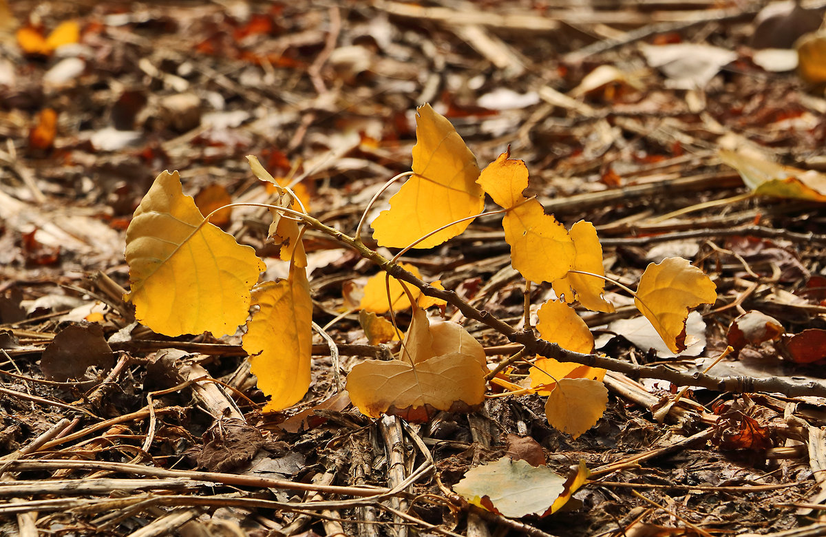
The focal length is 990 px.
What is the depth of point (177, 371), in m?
0.44
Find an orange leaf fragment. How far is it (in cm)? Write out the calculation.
Pixel: (185, 267)
Opposite edges: (147, 193), (221, 334)
Size in pixels = sqrt((221 - 147)^2 + (334 - 193)^2) = 159 px
Real size: about 6.0 cm
Depth = focal length * real size / size in pixels = 990 * 6.0 / 159 = 37.4 cm
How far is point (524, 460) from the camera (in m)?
0.37
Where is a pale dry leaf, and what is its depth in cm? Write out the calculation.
Pixel: (511, 487)
Opposite edges: (453, 485), (563, 489)
Size in pixels = sqrt((563 - 453)^2 + (489 - 485)^2) = 110 px
Real size: about 4.0 cm
Depth = focal length * real size / size in pixels = 990 * 4.0 / 110 = 36.0 cm
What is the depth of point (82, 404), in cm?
42.4
